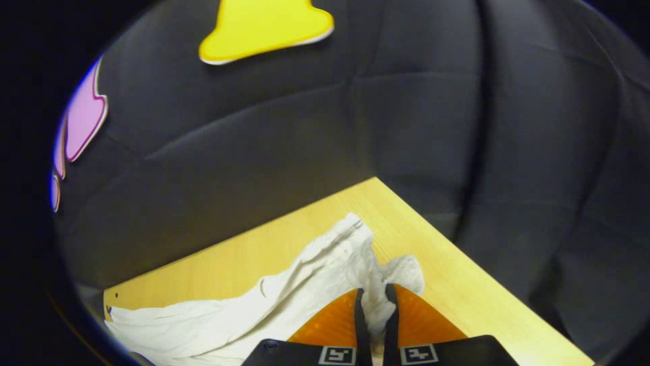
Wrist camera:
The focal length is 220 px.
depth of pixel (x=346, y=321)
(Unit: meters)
~0.086 m
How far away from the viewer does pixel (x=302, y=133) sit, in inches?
~11.3 in
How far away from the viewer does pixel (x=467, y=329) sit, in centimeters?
~13.8 cm
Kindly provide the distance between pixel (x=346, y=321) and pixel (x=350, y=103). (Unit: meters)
~0.270 m
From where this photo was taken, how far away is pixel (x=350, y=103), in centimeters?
~26.9 cm
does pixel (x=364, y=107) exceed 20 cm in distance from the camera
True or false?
true
